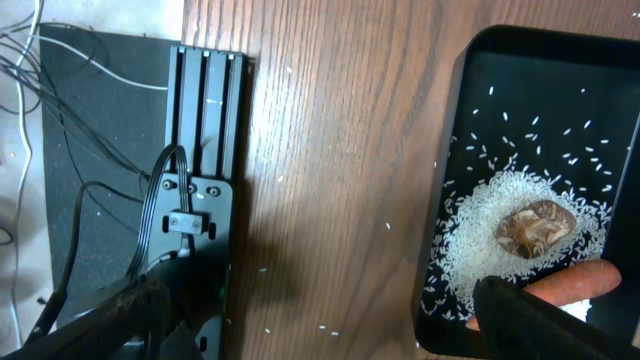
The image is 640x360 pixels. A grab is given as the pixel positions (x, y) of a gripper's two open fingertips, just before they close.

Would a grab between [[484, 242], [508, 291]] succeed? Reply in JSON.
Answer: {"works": false, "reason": "slips"}

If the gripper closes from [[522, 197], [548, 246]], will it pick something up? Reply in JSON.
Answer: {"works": true}

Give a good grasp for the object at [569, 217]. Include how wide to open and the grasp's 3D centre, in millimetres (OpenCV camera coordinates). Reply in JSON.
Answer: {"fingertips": [[506, 187], [554, 259]], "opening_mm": 85, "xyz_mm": [186, 39, 288]}

